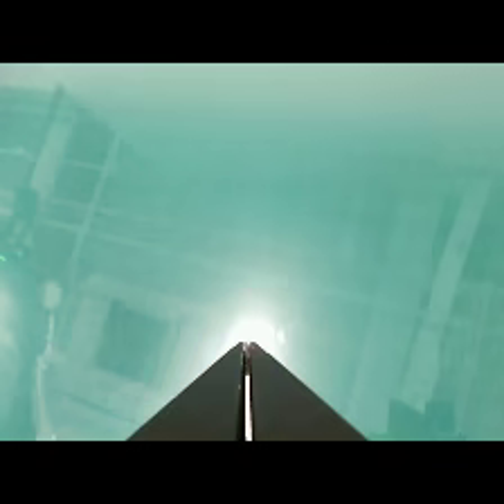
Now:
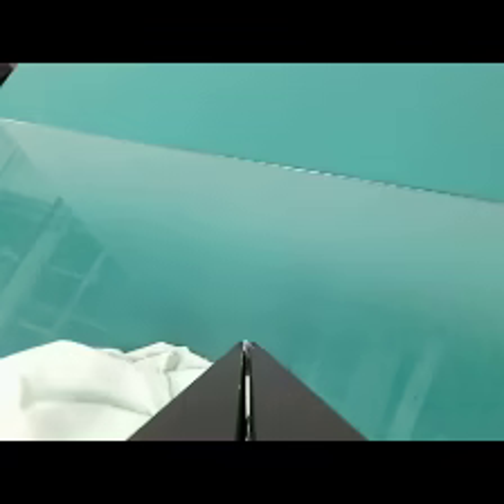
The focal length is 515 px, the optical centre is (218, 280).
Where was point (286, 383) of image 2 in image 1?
on the gripper
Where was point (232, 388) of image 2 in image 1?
on the gripper
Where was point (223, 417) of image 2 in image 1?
on the gripper
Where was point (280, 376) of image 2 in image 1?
on the gripper
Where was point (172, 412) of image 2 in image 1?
on the gripper
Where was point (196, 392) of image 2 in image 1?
on the gripper
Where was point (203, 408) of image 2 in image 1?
on the gripper
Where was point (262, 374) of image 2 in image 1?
on the gripper
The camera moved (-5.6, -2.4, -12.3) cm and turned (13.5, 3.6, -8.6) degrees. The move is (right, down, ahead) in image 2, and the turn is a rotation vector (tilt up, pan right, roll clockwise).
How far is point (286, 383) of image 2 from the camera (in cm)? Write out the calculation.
Same point in image 1: it moves with the camera, so can't triangulate
Depth by eye ~ 13.5 cm
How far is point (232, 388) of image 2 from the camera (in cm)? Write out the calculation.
Same point in image 1: it moves with the camera, so can't triangulate
Depth by eye ~ 13.1 cm
